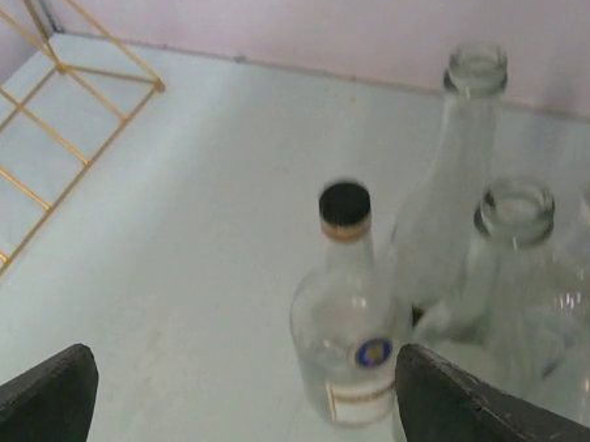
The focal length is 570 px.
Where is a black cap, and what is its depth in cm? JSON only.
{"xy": [346, 200], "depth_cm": 30.9}
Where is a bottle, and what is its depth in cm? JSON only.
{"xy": [349, 318], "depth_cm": 36.1}
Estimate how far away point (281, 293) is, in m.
0.586
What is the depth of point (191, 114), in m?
0.769
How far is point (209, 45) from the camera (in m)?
0.853
